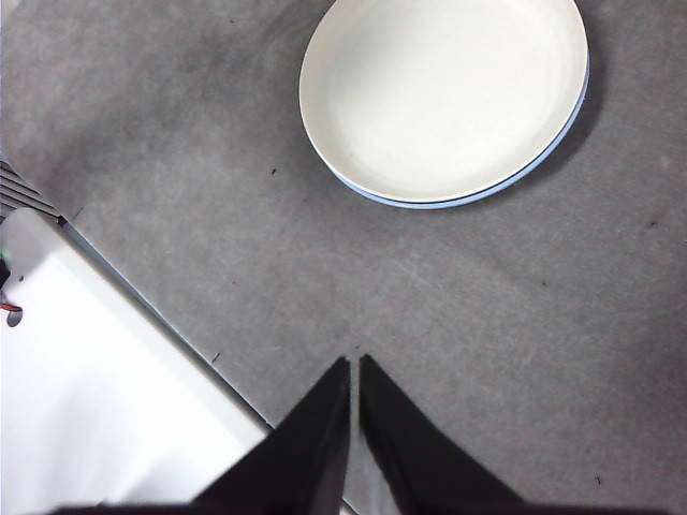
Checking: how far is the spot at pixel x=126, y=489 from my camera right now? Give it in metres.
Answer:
0.359 metres.
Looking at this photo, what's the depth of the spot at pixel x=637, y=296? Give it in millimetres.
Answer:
289 millimetres.
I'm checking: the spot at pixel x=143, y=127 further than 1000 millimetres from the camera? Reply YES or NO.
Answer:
NO.
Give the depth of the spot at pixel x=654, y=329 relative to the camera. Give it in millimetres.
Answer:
281 millimetres.
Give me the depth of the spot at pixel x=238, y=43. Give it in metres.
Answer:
0.464 metres.
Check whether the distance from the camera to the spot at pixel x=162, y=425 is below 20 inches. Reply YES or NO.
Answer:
YES.
